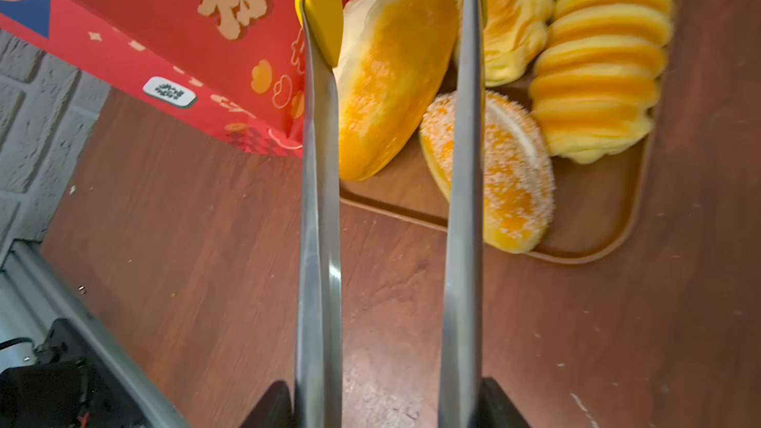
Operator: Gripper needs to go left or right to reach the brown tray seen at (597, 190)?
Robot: right
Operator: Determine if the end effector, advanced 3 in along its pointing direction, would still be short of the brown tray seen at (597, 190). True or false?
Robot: true
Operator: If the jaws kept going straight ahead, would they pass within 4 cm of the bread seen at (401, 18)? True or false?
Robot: false
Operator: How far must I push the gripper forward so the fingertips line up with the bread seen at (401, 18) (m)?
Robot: 0.173 m
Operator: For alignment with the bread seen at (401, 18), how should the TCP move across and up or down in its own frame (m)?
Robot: 0.006 m to the right; 0.087 m up
